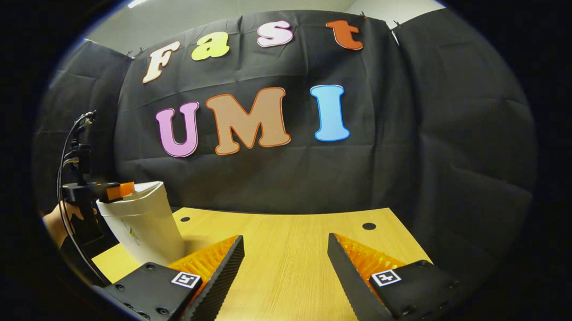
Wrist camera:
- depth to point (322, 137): 74.7 centimeters
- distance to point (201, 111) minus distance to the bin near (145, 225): 48.5 centimeters
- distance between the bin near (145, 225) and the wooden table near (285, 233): 48.0 centimeters
